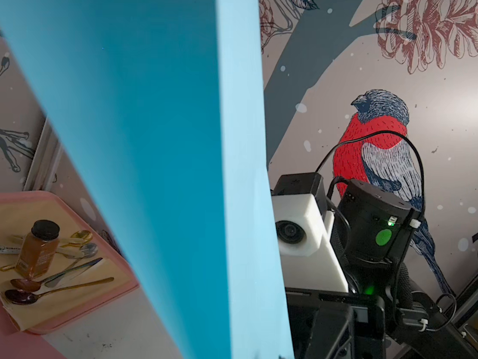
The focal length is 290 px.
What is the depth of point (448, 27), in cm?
54.5
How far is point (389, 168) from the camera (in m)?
0.620
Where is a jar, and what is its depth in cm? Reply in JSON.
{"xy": [38, 250], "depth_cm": 54.4}
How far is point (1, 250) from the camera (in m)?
0.577
